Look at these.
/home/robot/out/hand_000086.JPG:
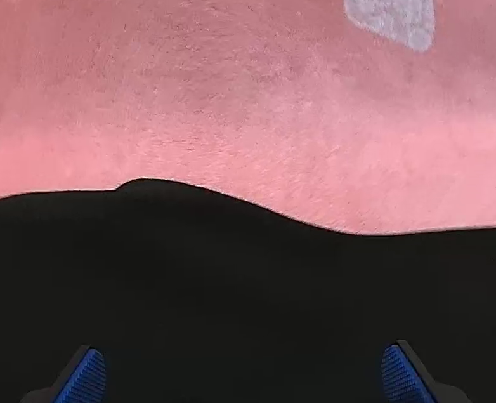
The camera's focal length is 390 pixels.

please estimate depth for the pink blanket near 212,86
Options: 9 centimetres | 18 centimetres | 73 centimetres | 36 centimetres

36 centimetres

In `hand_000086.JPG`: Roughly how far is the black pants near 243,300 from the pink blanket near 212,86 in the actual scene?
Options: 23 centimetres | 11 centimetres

23 centimetres

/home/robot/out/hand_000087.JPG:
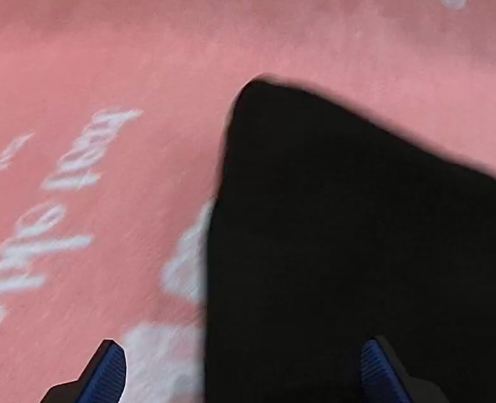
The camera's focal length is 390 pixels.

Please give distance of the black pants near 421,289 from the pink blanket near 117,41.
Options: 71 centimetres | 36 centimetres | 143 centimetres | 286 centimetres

36 centimetres

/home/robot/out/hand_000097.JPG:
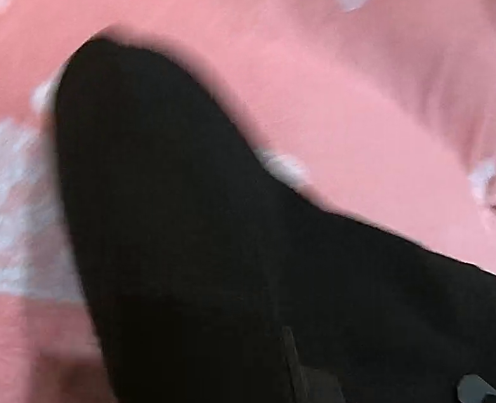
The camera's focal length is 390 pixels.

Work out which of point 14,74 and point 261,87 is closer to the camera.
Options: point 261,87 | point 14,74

point 14,74

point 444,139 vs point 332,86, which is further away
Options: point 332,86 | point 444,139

point 444,139

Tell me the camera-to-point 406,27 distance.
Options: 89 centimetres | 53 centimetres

53 centimetres

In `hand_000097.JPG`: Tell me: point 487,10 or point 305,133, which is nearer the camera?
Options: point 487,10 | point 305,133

point 305,133

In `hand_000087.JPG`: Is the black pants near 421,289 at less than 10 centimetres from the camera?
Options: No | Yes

No

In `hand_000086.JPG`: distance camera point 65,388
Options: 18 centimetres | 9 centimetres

9 centimetres

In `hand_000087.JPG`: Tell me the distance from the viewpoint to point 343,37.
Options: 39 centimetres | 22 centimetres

39 centimetres

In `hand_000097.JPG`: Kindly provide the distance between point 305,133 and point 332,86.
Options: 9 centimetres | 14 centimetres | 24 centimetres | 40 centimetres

14 centimetres

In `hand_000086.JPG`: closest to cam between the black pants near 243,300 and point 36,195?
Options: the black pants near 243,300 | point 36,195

the black pants near 243,300

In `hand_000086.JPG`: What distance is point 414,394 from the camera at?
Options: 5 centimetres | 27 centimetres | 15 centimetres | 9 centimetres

9 centimetres

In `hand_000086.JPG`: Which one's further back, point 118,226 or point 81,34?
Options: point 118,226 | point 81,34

point 81,34

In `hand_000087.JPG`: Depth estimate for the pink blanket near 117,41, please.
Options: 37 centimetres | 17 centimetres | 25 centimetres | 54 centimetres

37 centimetres

